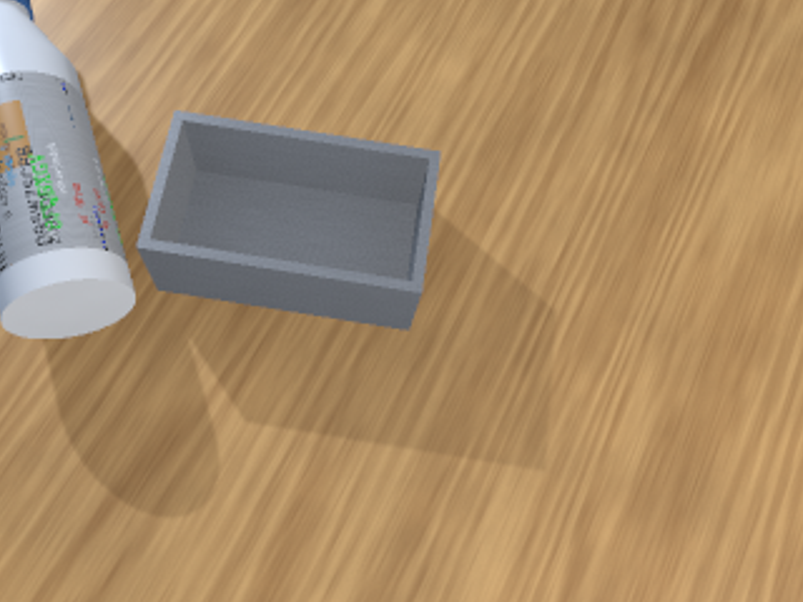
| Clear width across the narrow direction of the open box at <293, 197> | 0.061 meters |
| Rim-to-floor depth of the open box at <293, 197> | 0.042 meters |
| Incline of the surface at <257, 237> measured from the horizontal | 0° |
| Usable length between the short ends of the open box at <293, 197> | 0.114 meters |
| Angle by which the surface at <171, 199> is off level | 88° |
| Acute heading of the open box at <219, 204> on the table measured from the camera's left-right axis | 8° |
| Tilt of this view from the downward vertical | 23° |
